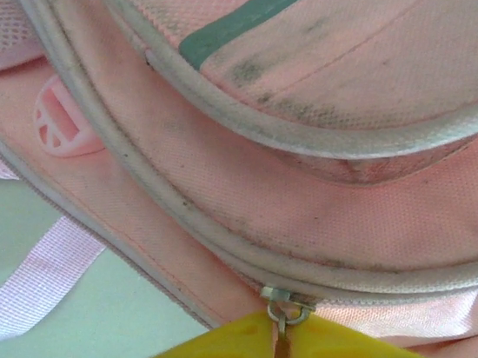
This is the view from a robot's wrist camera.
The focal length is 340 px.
Depth-wise, along the approach, the strap near (66, 250) lies in front of the fingers by 71 mm.
Relative to my fingers, the strap near (66, 250) is on my left.
